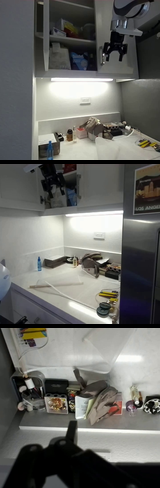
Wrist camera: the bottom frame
Question: what depth is the brown bag at (x=102, y=399) at
Answer in centimetres.
Answer: 66.4

Question: Find the distance between the surface at (x=26, y=381) and the camera. Answer in centimetres.
Answer: 75.2

Question: The brown bag at (x=102, y=399) and the surface at (x=97, y=345): distance, in centimetres?
Answer: 21.9

